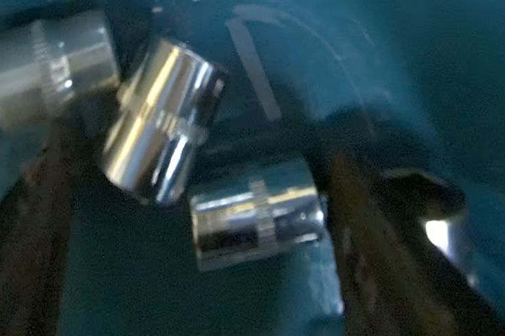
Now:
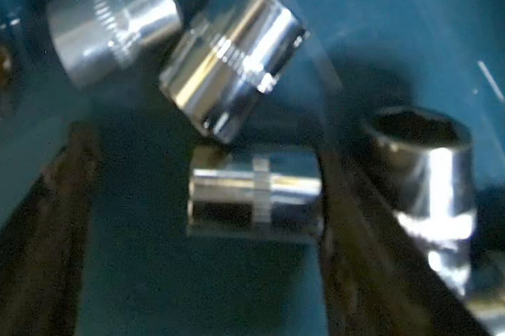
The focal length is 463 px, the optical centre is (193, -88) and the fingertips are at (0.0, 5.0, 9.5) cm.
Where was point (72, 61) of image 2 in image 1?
[5, 108]
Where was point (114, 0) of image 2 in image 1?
[55, 47]
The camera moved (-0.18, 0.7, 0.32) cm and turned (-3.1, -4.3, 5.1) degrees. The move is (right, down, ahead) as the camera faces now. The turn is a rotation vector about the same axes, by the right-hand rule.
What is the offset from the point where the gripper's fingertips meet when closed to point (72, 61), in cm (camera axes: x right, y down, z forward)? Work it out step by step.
Match in image 1: (5, 108)
Lens distortion: small, but non-square pixels can throw off triangulation
Estimated depth ~ 8.5 cm
Right of the camera = (x - centre x) * depth / focal length = (72 - 193) * 8.5 / 463 = -2.2 cm
Down from the camera = (y - centre y) * depth / focal length = (61 - (-88)) * 8.5 / 463 = 2.7 cm
From the fingertips = (right, down, depth) - fingertips = (-2.2, 2.7, 8.5) - (0.0, 5.0, 9.5) = (-2.2, -2.3, -1.0) cm
Between the fingers? no
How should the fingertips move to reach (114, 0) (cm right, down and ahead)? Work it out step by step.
Match in image 1: (55, 47)
Lens distortion: small, but non-square pixels can throw off triangulation
Estimated depth ~ 8.6 cm
Right of the camera = (x - centre x) * depth / focal length = (114 - 193) * 8.6 / 463 = -1.5 cm
Down from the camera = (y - centre y) * depth / focal length = (0 - (-88)) * 8.6 / 463 = 1.6 cm
From the fingertips = (right, down, depth) - fingertips = (-1.5, 1.6, 8.6) - (0.0, 5.0, 9.5) = (-1.5, -3.4, -0.9) cm
Between the fingers? no
